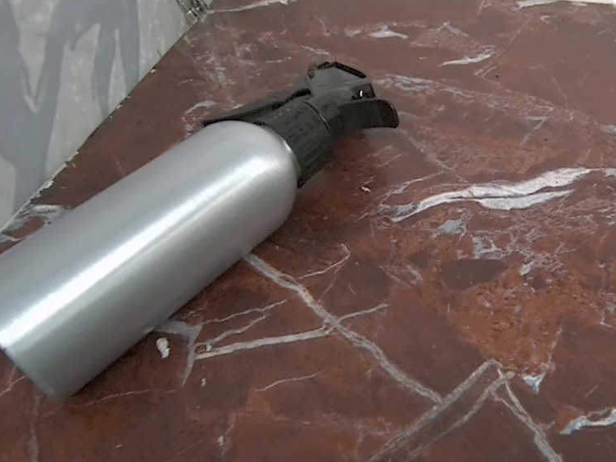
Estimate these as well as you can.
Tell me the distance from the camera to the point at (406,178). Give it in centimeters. 26.4
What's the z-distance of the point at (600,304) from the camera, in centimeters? 19.9
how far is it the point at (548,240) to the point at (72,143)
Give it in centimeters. 31.2
